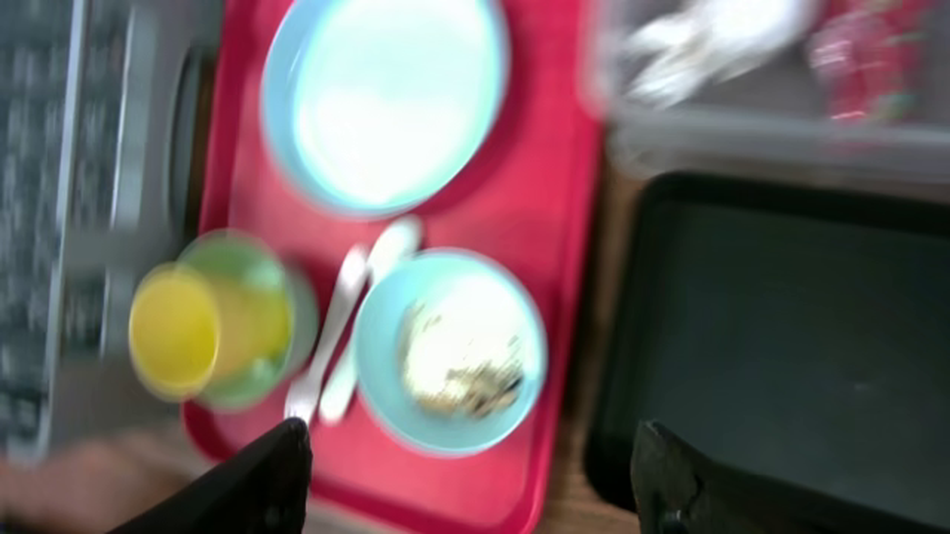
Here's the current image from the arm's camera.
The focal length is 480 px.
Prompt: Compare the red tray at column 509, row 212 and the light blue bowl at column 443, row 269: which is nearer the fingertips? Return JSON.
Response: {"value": "light blue bowl"}

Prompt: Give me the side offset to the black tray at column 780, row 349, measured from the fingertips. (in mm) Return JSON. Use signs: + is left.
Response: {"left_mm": -172}

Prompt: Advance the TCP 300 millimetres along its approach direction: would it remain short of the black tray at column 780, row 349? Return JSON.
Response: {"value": false}

